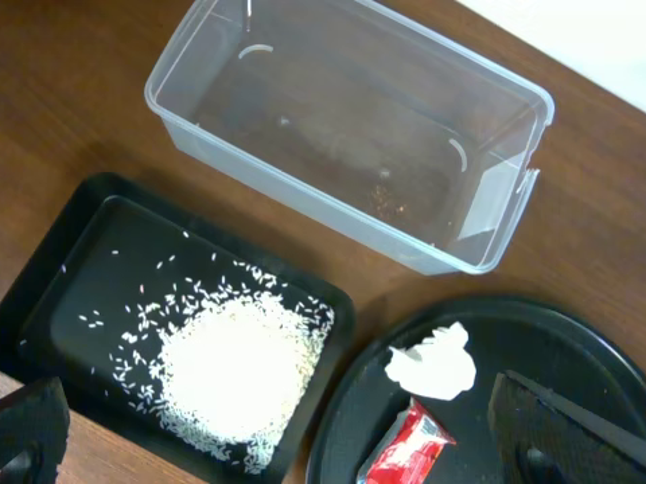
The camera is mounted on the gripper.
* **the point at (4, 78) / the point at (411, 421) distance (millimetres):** 515
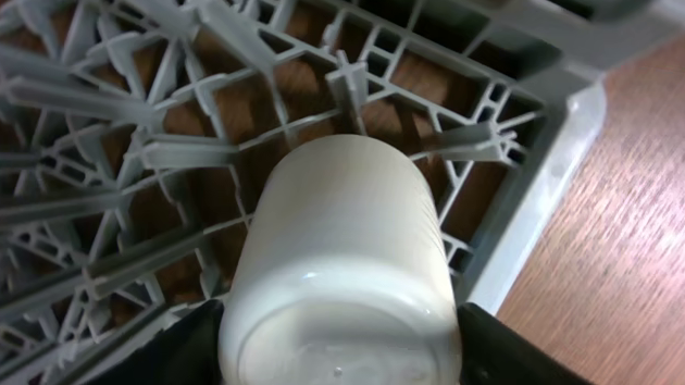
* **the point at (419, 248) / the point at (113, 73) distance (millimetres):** 207
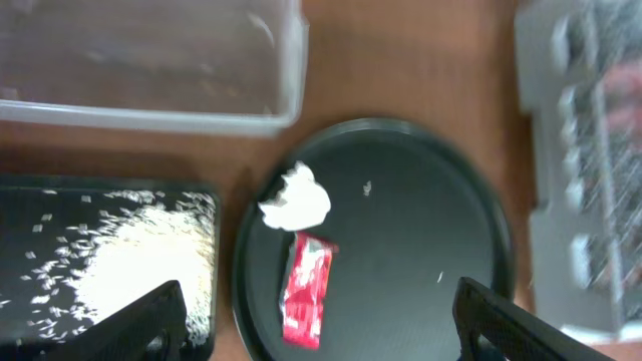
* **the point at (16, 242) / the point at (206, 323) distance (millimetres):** 205
